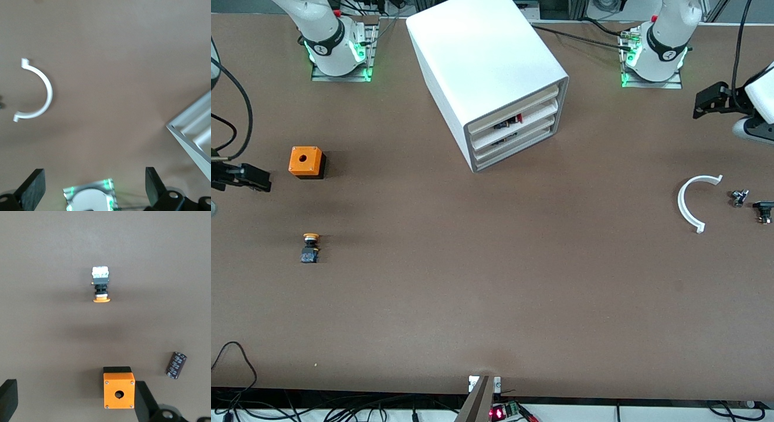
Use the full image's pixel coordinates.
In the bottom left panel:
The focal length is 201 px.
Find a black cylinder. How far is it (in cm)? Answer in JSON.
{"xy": [177, 365], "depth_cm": 49.4}
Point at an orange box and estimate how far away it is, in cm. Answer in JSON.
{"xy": [119, 394], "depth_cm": 47.9}
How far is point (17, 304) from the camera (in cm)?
48.7
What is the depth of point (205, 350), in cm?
50.4
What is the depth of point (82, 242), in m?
0.45
